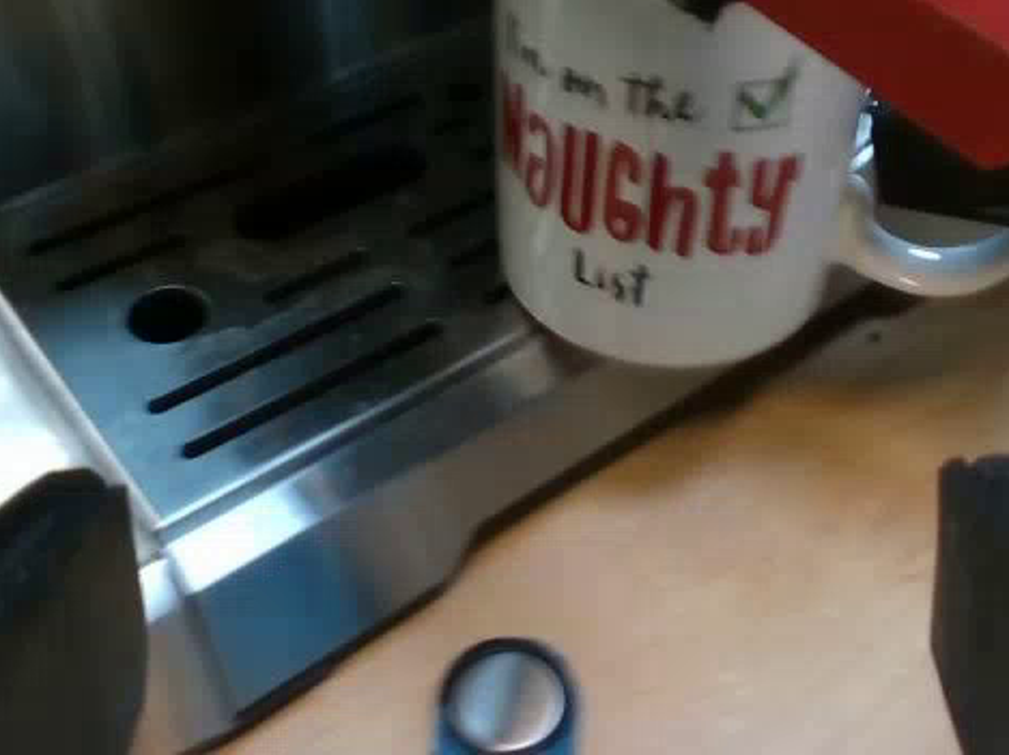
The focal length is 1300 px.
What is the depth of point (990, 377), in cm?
37.0
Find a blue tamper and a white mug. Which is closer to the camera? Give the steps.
Blue tamper: pixel (504, 702), depth ≈ 21.8 cm
White mug: pixel (668, 196), depth ≈ 25.6 cm
Comparison: 21.8 < 25.6
Closer: blue tamper
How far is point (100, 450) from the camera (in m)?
0.27
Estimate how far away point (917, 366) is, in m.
0.37
